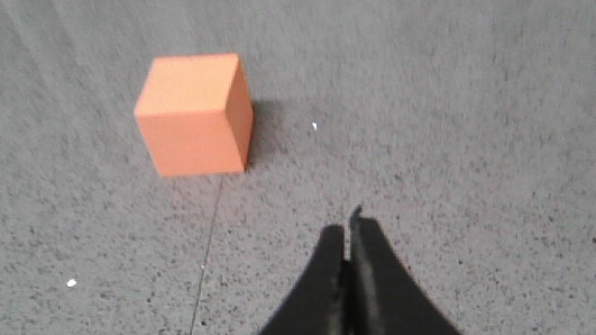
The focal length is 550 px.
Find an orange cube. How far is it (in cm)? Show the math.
Position in the image: (193, 108)
Endpoints: (190, 56), (198, 174)
Size in pixels = √((198 − 190)² + (174 − 56)²) = 118 px
True size ≈ 8.4 cm
Distance = focal length × true size ÷ size in pixels = 550 × 8.4 ÷ 118 = 39.2 cm
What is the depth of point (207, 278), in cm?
33.4
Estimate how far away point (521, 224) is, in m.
0.35
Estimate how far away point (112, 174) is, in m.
0.40
